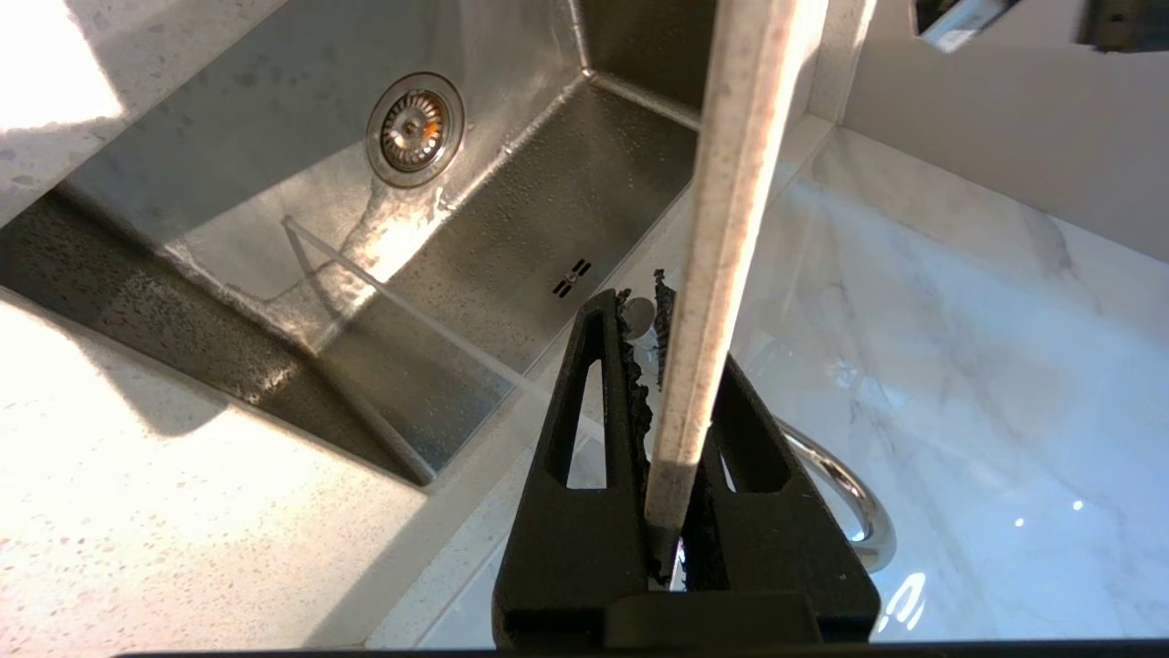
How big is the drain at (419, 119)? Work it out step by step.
True size: about 11.3 cm
Opposite edges: (389, 182), (441, 77)
Size in pixels = sqrt((441 - 389)^2 + (182 - 77)^2) = 117 px
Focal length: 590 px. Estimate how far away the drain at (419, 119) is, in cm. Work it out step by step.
Distance = focal length * true size / size in pixels = 590 * 11.3 / 117 = 57.0 cm
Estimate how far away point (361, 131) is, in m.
0.525
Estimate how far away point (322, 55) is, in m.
0.462
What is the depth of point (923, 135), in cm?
71.0
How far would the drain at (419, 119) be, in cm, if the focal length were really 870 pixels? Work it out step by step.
Distance = focal length * true size / size in pixels = 870 * 11.3 / 117 = 84.0 cm
